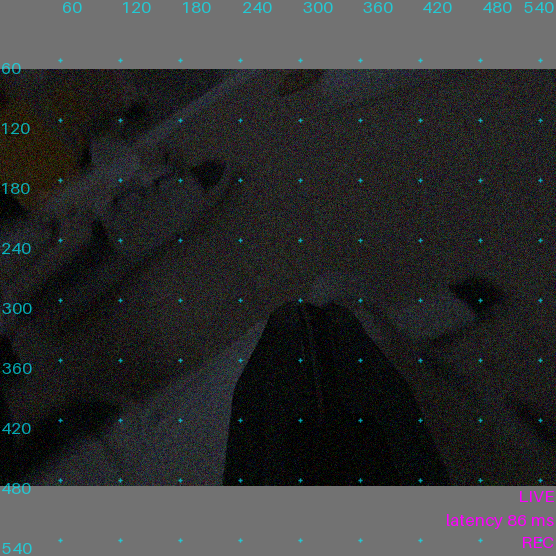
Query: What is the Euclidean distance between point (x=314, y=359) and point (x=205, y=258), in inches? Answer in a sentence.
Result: As the crow flies, point (x=314, y=359) to point (x=205, y=258) is 10.4 inches.
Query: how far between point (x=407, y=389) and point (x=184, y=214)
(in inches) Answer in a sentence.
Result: Taking depth into account, point (x=407, y=389) and point (x=184, y=214) are 12.6 inches apart.
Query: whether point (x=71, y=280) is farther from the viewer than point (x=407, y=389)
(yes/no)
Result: yes
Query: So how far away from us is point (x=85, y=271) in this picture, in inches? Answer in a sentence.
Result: The camera's distance to point (x=85, y=271) comes out to 12.7 inches.
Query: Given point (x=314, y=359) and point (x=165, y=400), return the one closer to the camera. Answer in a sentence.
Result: The nearer to the camera, of point (x=314, y=359) and point (x=165, y=400), is point (x=314, y=359).
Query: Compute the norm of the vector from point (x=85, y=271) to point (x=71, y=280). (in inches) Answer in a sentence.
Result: The Euclidean distance from point (x=85, y=271) to point (x=71, y=280) measures 0.6 inches.
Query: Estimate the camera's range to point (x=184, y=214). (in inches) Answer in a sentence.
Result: Looking through the camera, point (x=184, y=214) is about 13.7 inches away.
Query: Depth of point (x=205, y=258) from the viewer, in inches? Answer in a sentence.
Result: In this image, the depth of point (x=205, y=258) is roughly 12.4 inches.
